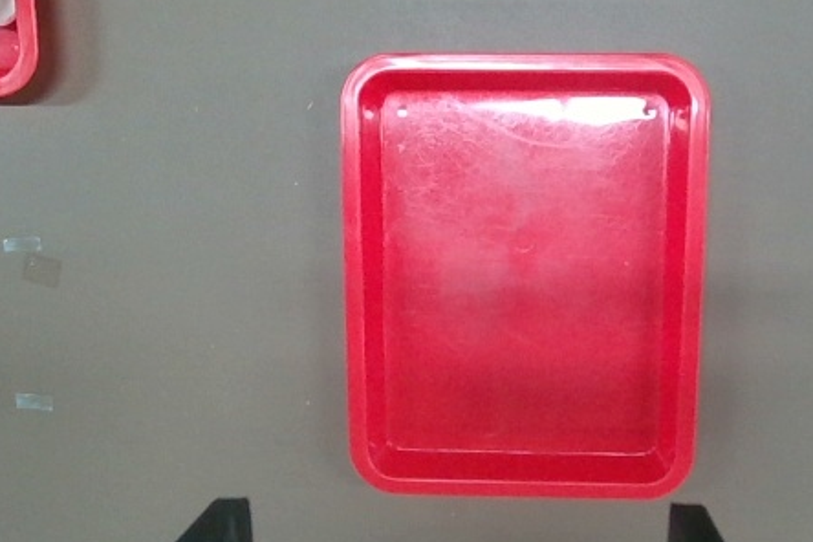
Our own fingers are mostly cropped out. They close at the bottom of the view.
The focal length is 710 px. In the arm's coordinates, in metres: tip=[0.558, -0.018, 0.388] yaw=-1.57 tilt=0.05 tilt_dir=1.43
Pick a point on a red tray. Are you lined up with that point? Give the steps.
Red tray: at (528, 297)
Going straight down, the gripper lands at: (518, 282)
Error right in the image ≈ 0.008 m
Error up in the image ≈ -0.012 m
Image right, in the arm's axes = (cos(yaw), sin(yaw)) = (cos(-1.57), sin(-1.57)) = (0.001, -1.000)
Image up, in the arm's axes = (-sin(yaw), cos(yaw)) = (1.000, 0.001)
Move = error right × image right + error up × image up = 0.008 × (0.001, -1.000) + (-0.012) × (1.000, 0.001) = (-0.012, -0.008) m
Target = tip + move = (0.558, -0.018) + (-0.012, -0.008) = (0.546, -0.026) m
Length of the move = √((-0.012)² + (-0.008)²) = 0.014 m
Lined up (within 0.02 m)? 0.014 < 0.02, so yes
